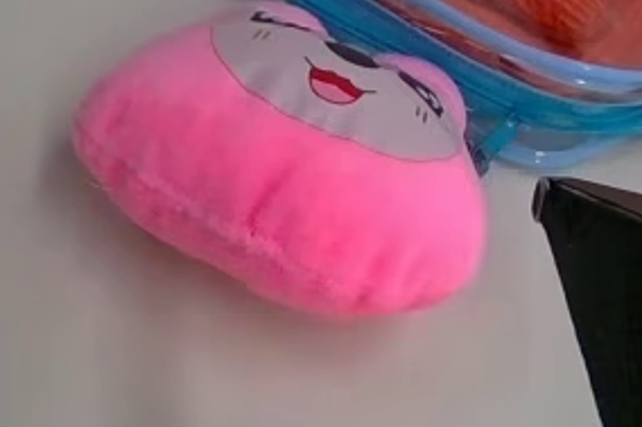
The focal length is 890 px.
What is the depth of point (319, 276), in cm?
17.7
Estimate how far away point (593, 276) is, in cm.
9.0
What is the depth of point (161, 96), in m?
0.19
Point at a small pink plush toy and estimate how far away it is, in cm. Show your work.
Location: (297, 159)
Edge pixels: (105, 78), (484, 238)
Size in pixels = √((484 − 105)² + (238 − 78)²) = 411 px
Actual size ≈ 8.9 cm
Depth = focal length × actual size / size in pixels = 890 × 8.9 / 411 = 19.3 cm
